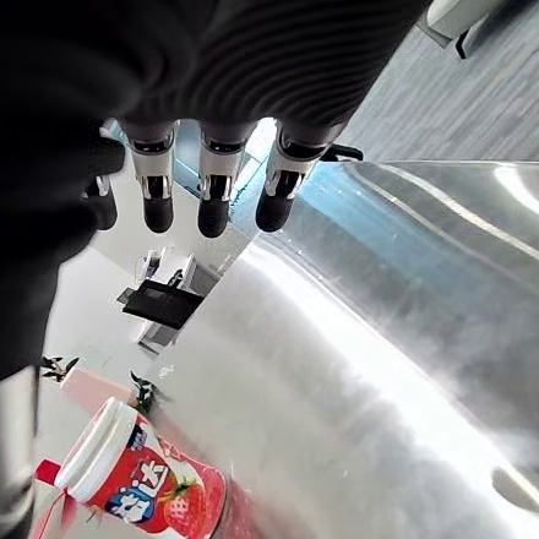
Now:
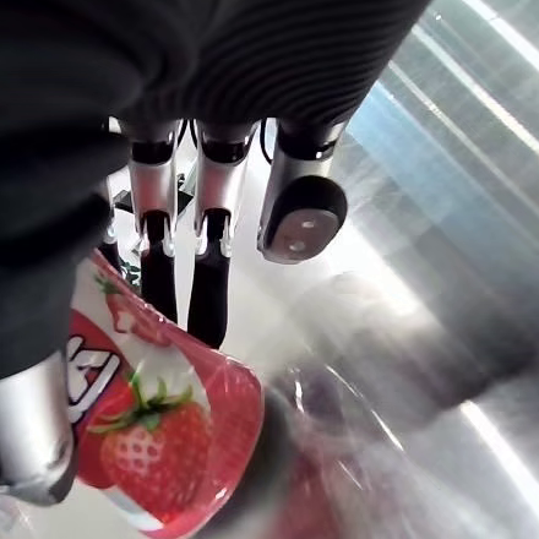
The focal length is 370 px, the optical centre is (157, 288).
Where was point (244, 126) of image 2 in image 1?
on the gripper
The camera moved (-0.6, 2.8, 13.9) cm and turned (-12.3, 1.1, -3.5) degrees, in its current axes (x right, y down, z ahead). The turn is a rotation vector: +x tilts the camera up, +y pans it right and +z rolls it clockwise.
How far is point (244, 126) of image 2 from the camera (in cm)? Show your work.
Same point in image 1: it moves with the camera, so can't triangulate
Depth by eye: about 11.0 cm
